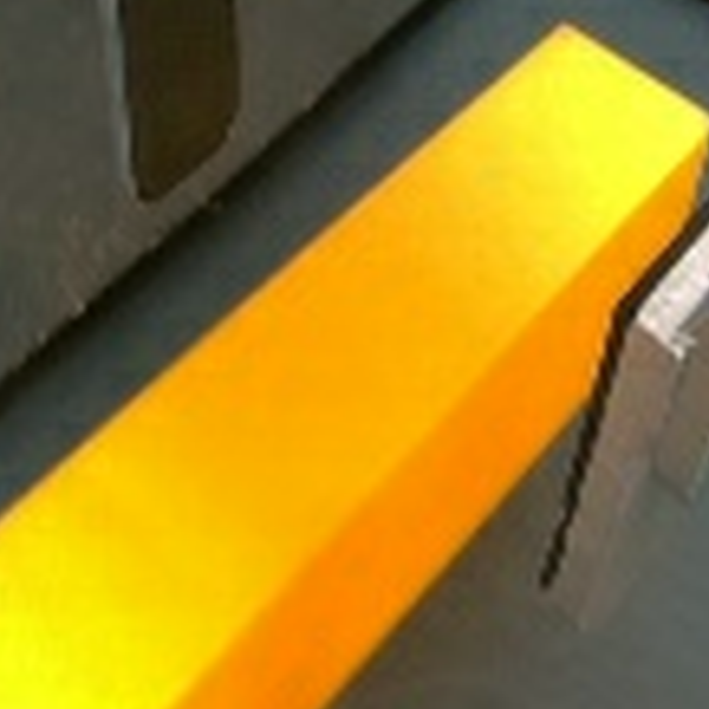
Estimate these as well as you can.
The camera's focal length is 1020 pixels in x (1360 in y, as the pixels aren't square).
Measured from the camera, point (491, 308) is 18 centimetres away.
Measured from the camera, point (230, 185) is 25 centimetres away.
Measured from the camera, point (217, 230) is 24 centimetres away.
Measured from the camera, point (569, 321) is 19 centimetres away.
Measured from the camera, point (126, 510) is 15 centimetres away.
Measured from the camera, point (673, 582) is 19 centimetres away.
